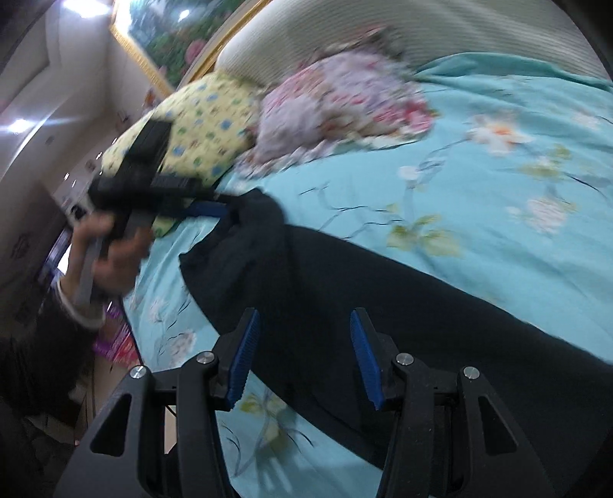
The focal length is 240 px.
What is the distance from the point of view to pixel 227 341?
88 millimetres

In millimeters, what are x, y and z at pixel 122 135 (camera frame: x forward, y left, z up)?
(516, 593, 382)

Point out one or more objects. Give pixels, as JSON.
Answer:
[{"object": "pants", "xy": [344, 276]}]

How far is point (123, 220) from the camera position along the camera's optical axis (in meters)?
0.173

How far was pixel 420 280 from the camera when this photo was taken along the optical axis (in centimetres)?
17.5

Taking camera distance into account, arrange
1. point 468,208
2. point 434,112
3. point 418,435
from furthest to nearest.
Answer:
point 434,112
point 468,208
point 418,435

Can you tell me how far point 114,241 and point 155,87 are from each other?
1.636m

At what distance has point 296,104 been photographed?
0.432 m

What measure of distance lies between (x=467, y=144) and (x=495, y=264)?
7.75 inches

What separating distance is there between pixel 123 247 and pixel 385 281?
24.0cm

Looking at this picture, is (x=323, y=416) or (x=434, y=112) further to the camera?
(x=434, y=112)

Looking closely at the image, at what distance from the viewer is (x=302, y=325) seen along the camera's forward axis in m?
0.209

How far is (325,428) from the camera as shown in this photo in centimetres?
14.0

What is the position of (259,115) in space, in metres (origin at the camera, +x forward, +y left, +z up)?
(0.568, 0.129, 0.385)

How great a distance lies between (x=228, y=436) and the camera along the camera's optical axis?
0.574 ft

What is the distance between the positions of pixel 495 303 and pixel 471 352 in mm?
46

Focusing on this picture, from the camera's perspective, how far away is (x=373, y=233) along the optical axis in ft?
0.838

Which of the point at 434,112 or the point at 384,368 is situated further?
the point at 434,112
